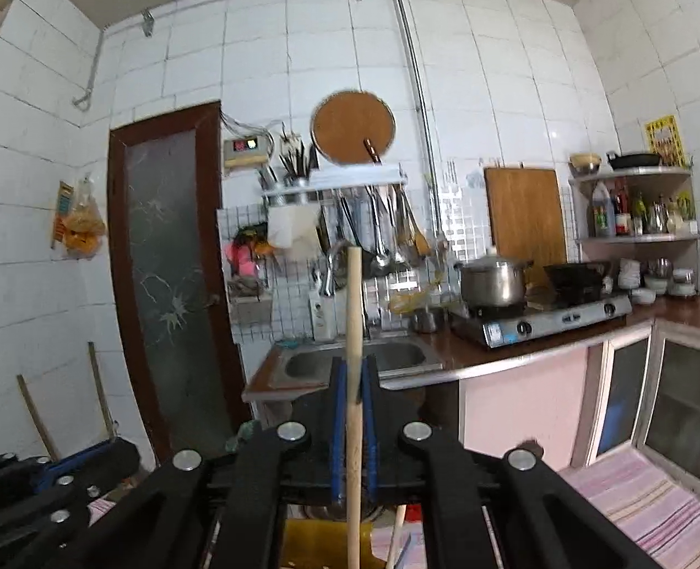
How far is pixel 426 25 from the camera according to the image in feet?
4.49

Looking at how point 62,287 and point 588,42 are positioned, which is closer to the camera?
point 62,287

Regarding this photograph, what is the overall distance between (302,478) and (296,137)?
1.49m

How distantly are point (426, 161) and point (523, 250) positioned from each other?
623mm

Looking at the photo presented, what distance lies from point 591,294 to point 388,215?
90.4 centimetres

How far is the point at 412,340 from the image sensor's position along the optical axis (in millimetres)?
1256

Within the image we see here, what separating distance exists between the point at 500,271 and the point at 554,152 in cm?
95.9

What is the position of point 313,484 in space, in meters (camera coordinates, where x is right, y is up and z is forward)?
(-0.008, -0.043, 0.064)

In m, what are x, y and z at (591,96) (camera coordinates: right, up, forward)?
(1.492, 1.154, 1.455)

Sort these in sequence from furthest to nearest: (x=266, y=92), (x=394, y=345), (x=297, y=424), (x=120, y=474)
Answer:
(x=266, y=92), (x=394, y=345), (x=120, y=474), (x=297, y=424)

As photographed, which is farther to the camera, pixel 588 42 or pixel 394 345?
pixel 588 42

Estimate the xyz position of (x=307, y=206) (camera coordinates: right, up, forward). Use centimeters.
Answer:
(-16.9, 30.7, 130.7)

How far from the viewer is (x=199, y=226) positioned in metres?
1.41

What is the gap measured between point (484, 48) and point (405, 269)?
130.2 cm

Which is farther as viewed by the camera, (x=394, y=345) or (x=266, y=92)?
(x=266, y=92)

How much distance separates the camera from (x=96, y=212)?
4.308 ft

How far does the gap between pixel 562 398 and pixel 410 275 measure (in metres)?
0.81

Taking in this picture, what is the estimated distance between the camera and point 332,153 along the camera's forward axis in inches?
54.61

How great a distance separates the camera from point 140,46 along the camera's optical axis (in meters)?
1.28

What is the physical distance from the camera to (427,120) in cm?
140.6

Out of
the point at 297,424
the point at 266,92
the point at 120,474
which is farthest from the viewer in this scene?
the point at 266,92

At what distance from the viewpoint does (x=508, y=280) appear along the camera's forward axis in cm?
106.1

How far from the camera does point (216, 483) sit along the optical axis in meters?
0.06
